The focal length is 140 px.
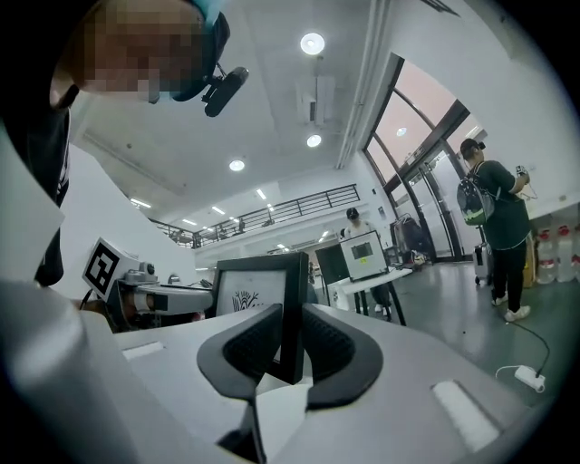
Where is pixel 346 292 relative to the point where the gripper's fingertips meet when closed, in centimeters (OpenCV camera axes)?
(51.8, 48.5, 106.5)

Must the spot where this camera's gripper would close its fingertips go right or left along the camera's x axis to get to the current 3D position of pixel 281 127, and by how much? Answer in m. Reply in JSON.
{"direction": "left", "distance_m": 0.352}

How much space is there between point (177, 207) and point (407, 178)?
31.058 feet

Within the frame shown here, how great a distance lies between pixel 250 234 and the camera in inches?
198.36

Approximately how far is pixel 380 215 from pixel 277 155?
454.7cm

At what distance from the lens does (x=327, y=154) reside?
217.56 inches

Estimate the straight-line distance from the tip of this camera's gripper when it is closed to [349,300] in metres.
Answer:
3.228

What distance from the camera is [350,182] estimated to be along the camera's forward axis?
17.621ft

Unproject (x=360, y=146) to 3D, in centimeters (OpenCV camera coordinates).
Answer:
(248.4, -320.7, 416.1)

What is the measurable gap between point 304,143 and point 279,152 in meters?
1.078

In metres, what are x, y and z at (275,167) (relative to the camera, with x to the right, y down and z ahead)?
(-0.733, -2.955, 5.613)

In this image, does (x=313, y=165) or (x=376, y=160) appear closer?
(x=376, y=160)

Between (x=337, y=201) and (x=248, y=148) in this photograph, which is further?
(x=337, y=201)

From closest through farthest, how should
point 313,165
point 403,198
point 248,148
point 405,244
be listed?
point 405,244
point 403,198
point 248,148
point 313,165

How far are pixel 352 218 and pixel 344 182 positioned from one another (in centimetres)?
425.2

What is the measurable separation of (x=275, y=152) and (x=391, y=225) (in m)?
4.910

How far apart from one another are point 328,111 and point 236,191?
5.030 meters

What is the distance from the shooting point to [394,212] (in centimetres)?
382.3

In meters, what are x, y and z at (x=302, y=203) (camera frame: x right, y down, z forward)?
(0.426, -1.266, 5.470)

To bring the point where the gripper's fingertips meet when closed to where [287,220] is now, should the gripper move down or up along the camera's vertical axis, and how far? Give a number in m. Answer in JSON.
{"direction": "up", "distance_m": 0.564}

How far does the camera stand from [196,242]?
5464 mm

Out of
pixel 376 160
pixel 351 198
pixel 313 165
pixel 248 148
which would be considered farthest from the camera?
pixel 313 165

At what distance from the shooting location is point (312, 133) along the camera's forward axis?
4.442m

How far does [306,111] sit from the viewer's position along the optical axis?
3.192 m

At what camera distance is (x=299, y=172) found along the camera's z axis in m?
6.057

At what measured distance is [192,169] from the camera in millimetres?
4333

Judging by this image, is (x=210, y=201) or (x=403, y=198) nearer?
(x=403, y=198)
